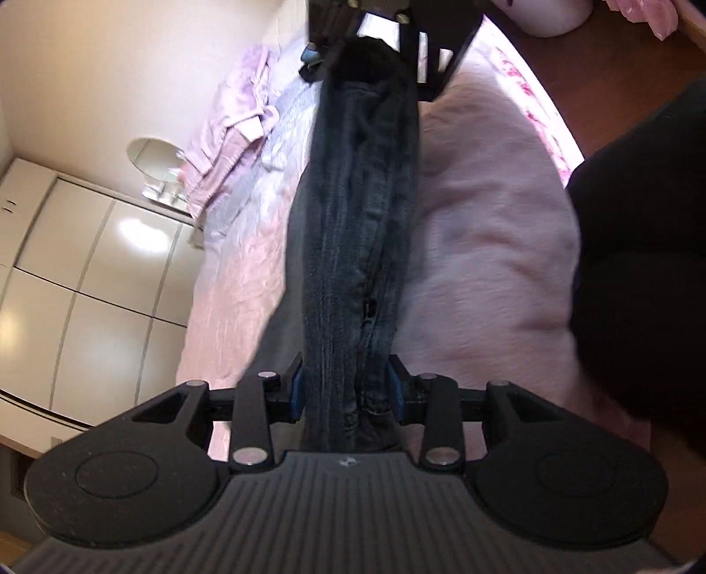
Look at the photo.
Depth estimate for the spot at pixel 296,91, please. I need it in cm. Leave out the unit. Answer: 88.0
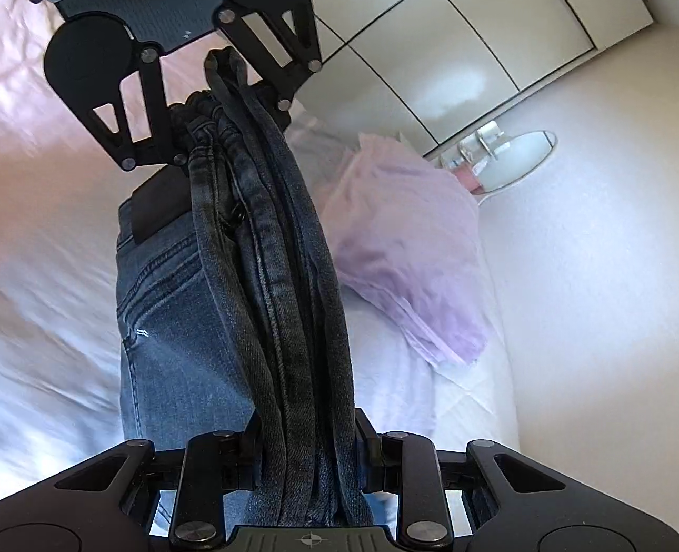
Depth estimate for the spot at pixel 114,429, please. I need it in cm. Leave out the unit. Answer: 38.8
